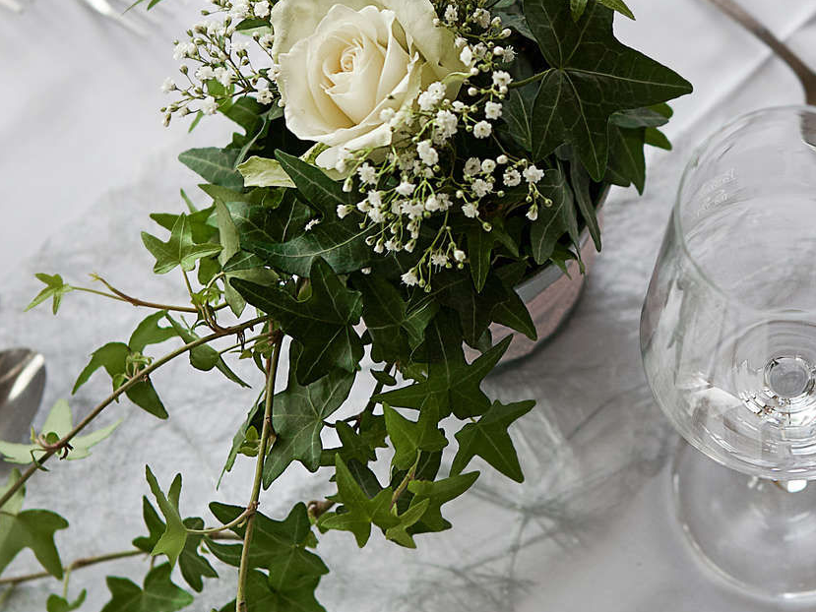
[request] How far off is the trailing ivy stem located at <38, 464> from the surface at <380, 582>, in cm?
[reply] 11.7 cm.
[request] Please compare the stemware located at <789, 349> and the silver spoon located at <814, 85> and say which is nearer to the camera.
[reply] The stemware.
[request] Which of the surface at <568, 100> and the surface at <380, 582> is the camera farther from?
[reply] The surface at <380, 582>.
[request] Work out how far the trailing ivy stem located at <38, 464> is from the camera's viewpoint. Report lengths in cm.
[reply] 52.5 cm.
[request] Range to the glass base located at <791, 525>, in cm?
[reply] 58.8 cm.
